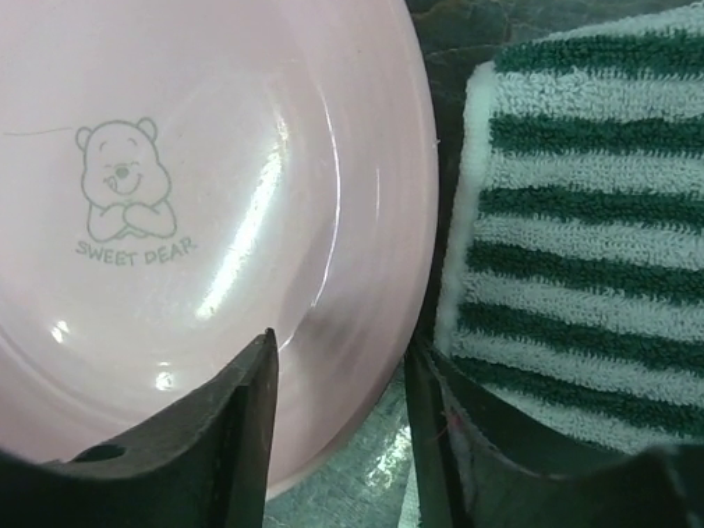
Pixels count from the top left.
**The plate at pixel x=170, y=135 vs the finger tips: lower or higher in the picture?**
higher

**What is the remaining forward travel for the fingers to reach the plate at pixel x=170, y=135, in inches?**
approx. 2.0 in

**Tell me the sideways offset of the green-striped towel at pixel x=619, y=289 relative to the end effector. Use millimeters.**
63 mm to the right

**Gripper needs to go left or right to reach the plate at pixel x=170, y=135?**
left

